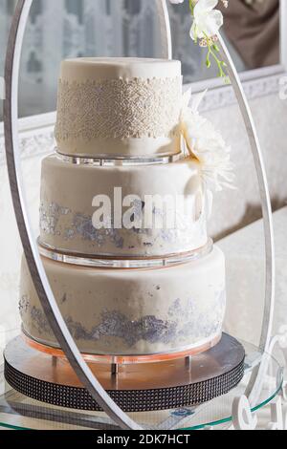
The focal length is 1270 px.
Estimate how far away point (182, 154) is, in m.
1.960
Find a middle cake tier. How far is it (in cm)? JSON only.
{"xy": [122, 208], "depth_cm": 185.1}
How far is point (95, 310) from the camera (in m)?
1.861
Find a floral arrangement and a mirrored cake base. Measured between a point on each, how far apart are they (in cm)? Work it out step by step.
Floral arrangement: pixel (206, 145), depth ~ 193.3 cm
Mirrored cake base: pixel (128, 377), depth ~ 191.9 cm
Difference in the image plane ~ 37.0 cm
Depth difference = 193.3 - 191.9 = 1.4 cm
Distance = sqrt(difference in the image plane**2 + depth difference**2) = sqrt(37.0**2 + 1.4**2) = 37.0 cm
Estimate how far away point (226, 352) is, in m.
2.046
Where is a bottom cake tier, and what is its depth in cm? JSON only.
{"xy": [132, 306], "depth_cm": 186.1}
